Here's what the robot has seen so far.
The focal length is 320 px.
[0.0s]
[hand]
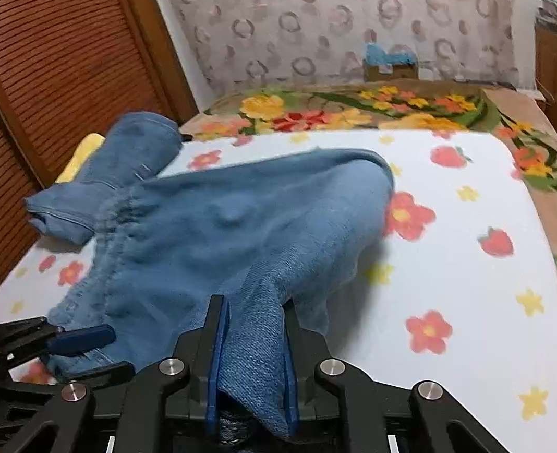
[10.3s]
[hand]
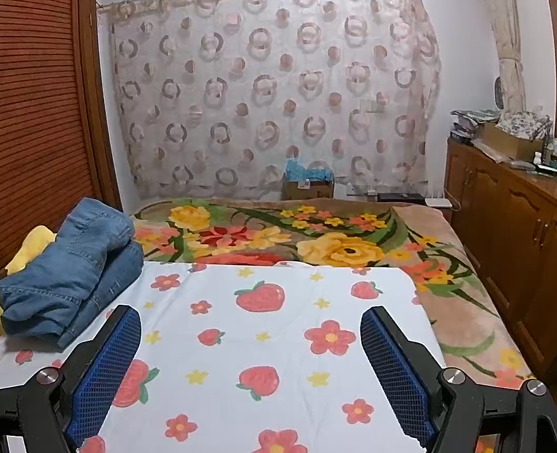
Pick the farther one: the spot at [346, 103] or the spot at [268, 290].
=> The spot at [346, 103].
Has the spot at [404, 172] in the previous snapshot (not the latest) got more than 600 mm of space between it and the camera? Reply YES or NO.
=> NO.
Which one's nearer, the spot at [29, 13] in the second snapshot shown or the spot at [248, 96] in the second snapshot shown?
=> The spot at [29, 13] in the second snapshot shown.
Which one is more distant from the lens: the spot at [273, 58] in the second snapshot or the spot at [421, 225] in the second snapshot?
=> The spot at [273, 58] in the second snapshot.
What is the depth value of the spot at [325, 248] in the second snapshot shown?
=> 1187 mm.
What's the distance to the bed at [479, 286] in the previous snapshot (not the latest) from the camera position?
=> 232 mm.
